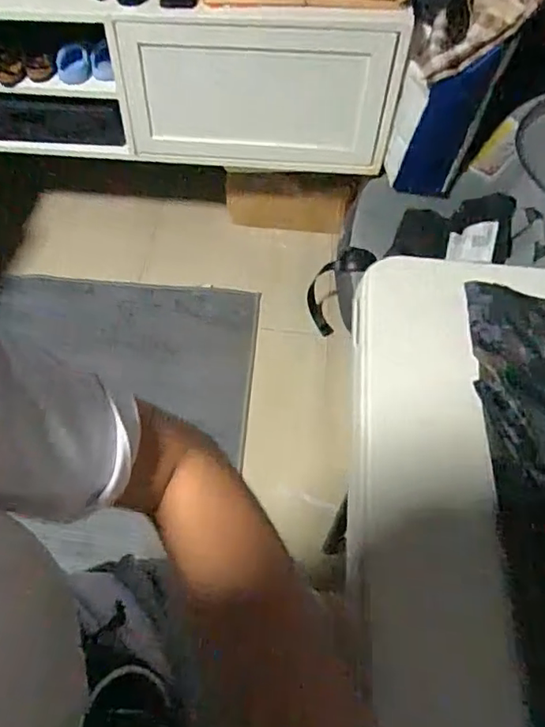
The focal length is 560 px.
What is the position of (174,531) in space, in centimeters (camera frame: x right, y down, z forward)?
(-6.7, 11.2, 39.0)

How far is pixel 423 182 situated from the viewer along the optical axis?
1249 mm

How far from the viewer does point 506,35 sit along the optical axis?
3.074 feet

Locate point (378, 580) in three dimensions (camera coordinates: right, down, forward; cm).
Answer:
(7.1, 14.6, 40.8)

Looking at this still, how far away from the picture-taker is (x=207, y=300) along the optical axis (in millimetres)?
1409

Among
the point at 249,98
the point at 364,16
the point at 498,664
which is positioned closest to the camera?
the point at 498,664

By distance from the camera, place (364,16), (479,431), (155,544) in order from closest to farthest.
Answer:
(479,431)
(155,544)
(364,16)

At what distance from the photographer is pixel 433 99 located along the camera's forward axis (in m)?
1.099

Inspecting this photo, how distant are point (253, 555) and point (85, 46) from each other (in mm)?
1104

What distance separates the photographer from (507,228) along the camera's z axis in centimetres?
123.2

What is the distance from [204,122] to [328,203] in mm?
444

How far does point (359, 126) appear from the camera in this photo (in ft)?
3.785

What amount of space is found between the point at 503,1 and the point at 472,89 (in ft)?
0.514

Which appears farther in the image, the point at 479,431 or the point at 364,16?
the point at 364,16

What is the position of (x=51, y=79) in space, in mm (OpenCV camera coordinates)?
(-478, -615, 1129)

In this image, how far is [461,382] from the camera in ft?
1.519

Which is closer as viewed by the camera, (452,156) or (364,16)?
(364,16)

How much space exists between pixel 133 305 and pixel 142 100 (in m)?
0.487

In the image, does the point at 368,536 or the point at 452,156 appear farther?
the point at 452,156

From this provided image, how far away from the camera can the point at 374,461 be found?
1.515 feet

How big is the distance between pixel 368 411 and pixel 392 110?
0.851 metres

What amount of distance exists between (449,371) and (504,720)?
229 mm

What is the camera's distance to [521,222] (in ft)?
3.990
